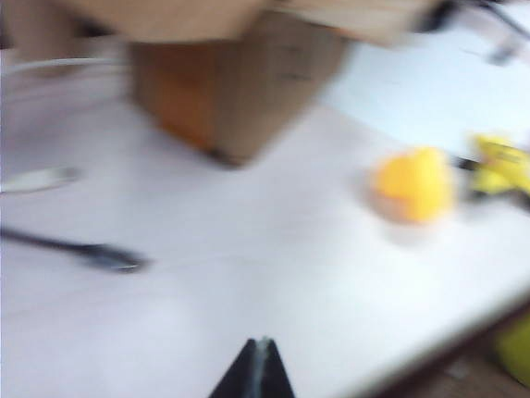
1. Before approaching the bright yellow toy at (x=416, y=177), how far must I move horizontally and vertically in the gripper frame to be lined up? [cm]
right: 7.5 centimetres; down: 3.7 centimetres
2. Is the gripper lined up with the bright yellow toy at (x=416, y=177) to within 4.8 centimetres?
no
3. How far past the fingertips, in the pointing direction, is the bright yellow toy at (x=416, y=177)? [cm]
15.6 centimetres
